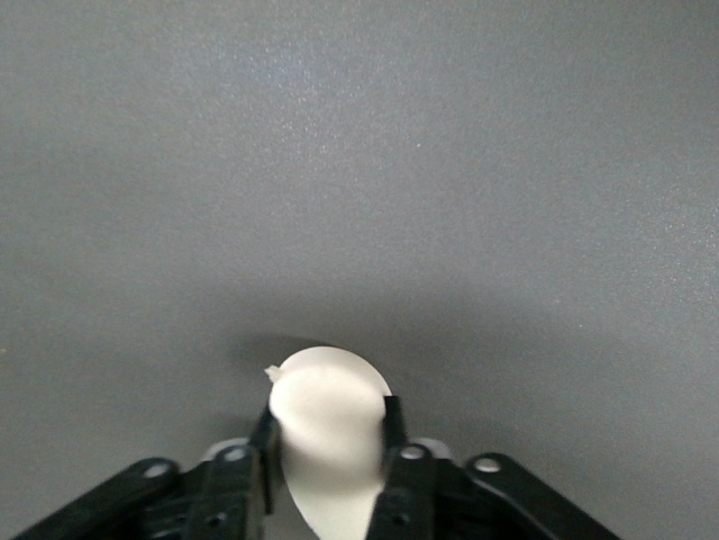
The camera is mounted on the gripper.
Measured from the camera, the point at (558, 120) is 0.156 m away.
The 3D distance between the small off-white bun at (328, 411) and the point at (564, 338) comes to 0.094 m.
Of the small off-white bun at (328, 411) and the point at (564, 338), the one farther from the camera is the point at (564, 338).
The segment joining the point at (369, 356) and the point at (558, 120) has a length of 0.111 m.
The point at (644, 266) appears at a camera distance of 0.162 m.
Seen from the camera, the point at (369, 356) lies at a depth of 0.167 m.
